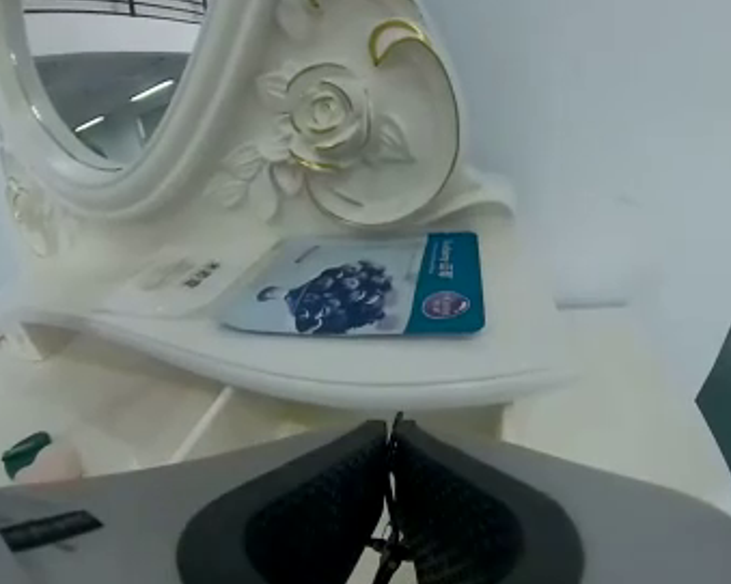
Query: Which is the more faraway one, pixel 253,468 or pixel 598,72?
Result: pixel 598,72
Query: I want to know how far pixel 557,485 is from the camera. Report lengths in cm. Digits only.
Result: 6.4
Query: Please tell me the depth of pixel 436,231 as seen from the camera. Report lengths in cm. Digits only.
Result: 22.1
